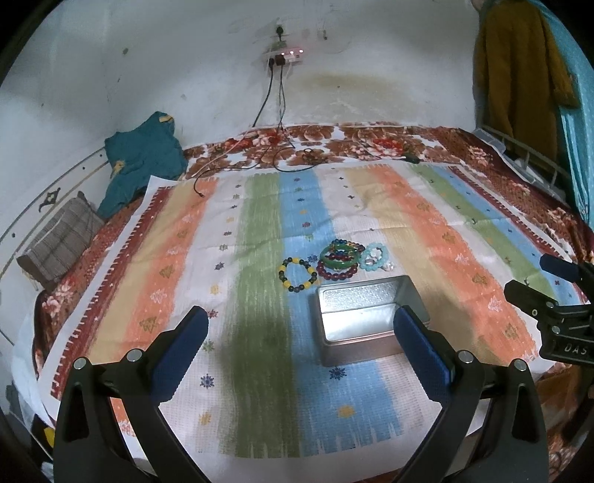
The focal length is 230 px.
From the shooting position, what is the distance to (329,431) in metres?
0.201

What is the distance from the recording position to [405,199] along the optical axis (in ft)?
1.983

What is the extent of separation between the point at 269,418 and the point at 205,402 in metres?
0.092

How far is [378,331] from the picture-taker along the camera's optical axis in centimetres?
31.4

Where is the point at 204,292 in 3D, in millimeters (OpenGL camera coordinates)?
(-181, -87, -393)

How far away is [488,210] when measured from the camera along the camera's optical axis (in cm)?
56.3

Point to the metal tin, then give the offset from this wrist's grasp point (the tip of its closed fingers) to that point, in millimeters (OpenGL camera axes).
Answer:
(365,323), offset (99, -85, -195)

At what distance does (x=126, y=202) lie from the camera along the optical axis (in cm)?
69.0

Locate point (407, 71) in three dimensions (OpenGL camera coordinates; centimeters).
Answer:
(55.4, 90.3, -83.3)

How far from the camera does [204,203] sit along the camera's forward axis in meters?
0.652

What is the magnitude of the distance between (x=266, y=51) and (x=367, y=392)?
123.5cm

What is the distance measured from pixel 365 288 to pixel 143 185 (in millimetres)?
875

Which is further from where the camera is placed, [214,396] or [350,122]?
[350,122]

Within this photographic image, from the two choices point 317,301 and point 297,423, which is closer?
point 297,423

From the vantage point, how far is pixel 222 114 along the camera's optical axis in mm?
948

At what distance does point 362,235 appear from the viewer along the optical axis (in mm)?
492

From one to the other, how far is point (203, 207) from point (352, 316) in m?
0.529

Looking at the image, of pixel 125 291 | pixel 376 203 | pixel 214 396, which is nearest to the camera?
pixel 214 396
